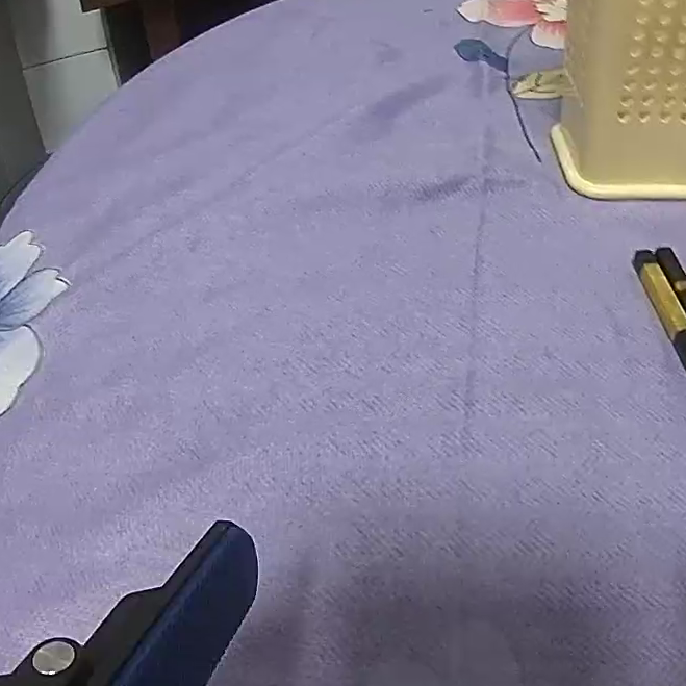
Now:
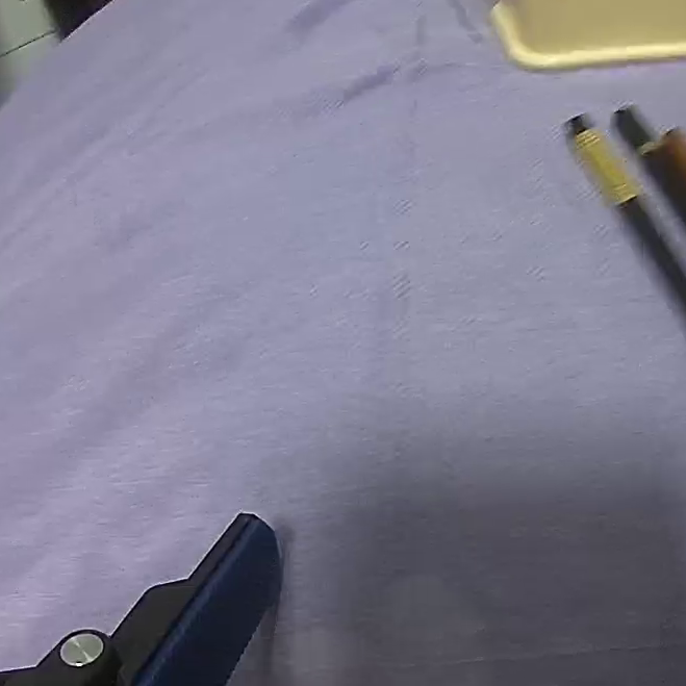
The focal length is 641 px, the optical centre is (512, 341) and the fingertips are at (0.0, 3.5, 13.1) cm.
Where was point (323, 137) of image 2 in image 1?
[401, 234]
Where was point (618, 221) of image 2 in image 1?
[661, 348]
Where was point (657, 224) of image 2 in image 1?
out of view
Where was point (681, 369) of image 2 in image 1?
out of view
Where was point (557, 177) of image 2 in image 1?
[605, 303]
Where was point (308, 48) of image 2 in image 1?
[387, 140]
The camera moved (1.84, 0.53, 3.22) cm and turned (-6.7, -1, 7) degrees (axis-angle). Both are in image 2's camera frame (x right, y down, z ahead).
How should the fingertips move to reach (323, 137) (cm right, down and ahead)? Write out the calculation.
Same point in image 1: (401, 234)
Lens distortion: too large to triangulate
Depth ≈ 19.6 cm
Right of the camera ≈ -6.2 cm
Down from the camera ≈ -6.7 cm
Offset = (right, down, depth) - fingertips = (-6.2, -6.7, 19.6) - (0.0, 3.5, 13.1) = (-6.2, -10.2, 6.5) cm
Between the fingers? no
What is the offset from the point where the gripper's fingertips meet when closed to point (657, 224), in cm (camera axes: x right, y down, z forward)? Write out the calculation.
Same point in image 1: out of view, so can't triangulate
Depth ≈ 16.7 cm
Right of the camera = (x - centre x) · depth / focal length = (657 - 512) · 16.7 / 641 = 3.8 cm
Down from the camera = (y - centre y) · depth / focal length = (224 - 341) · 16.7 / 641 = -3.0 cm
Offset = (right, down, depth) - fingertips = (3.8, -3.0, 16.7) - (0.0, 3.5, 13.1) = (3.8, -6.5, 3.6) cm
Between the fingers? no
